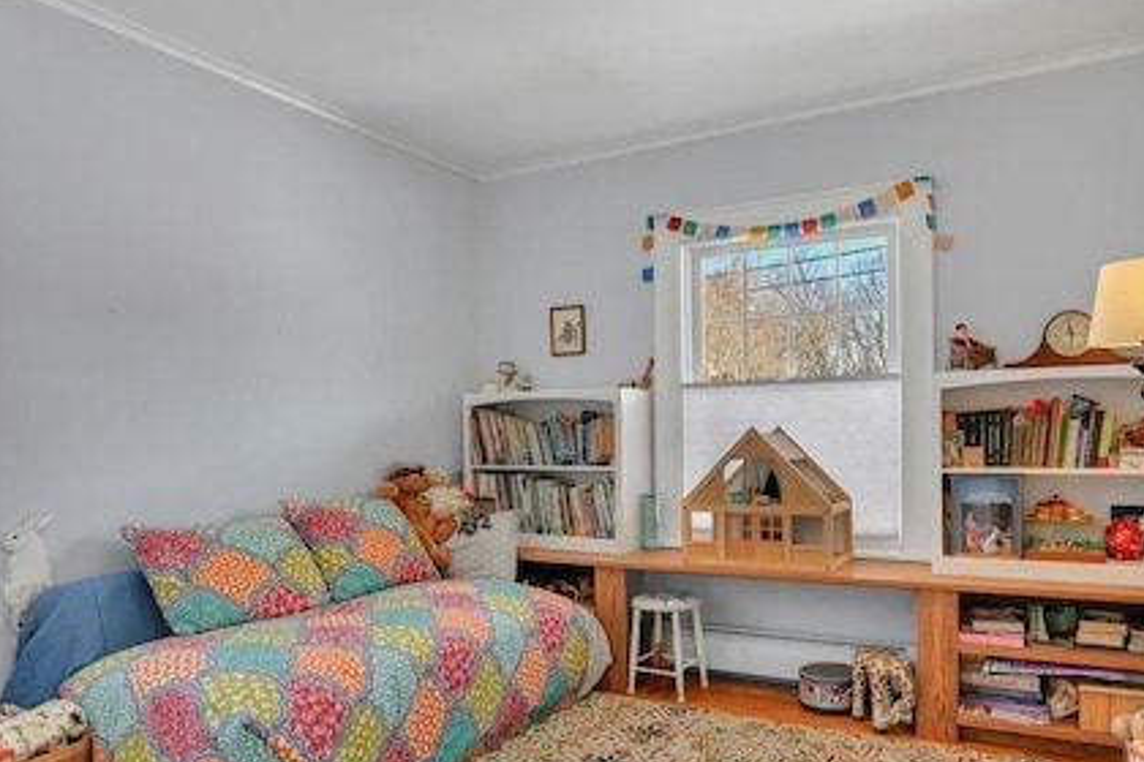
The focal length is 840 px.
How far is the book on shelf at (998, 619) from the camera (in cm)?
316.0
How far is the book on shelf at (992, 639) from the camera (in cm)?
308.6
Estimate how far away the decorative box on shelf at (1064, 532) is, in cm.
321.9
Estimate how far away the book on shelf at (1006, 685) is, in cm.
309.2
